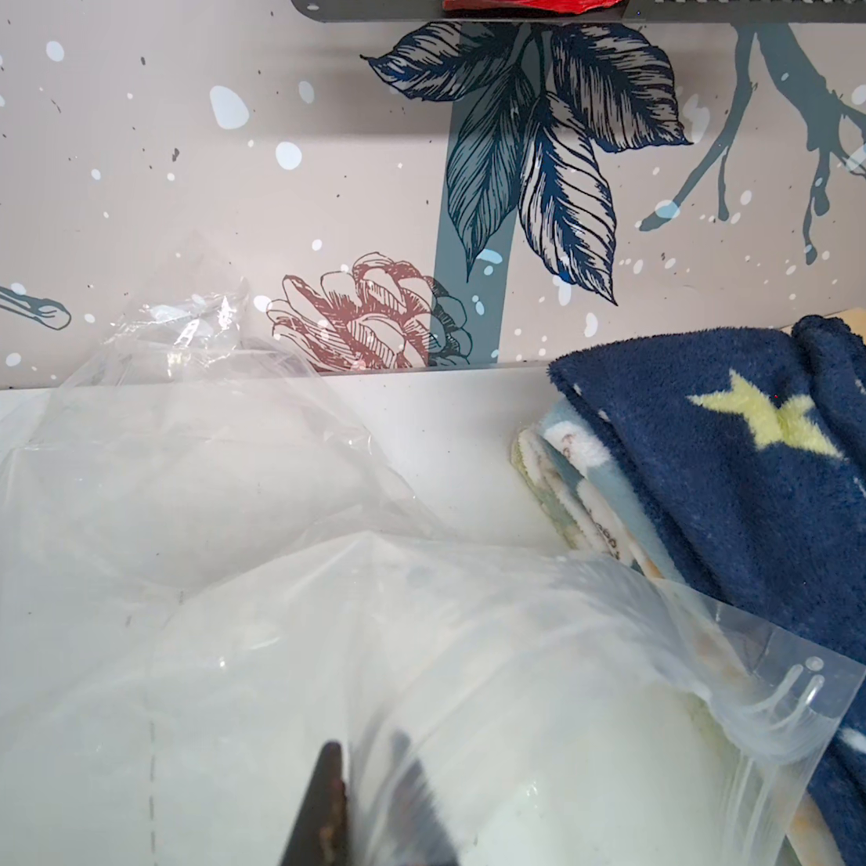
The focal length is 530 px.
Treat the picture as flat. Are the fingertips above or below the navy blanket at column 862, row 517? Below.
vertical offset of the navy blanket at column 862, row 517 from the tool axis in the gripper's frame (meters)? 0.058 m down.
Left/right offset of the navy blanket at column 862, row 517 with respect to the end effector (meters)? 0.257 m right.
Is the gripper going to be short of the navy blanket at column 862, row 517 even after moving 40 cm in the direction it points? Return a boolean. False
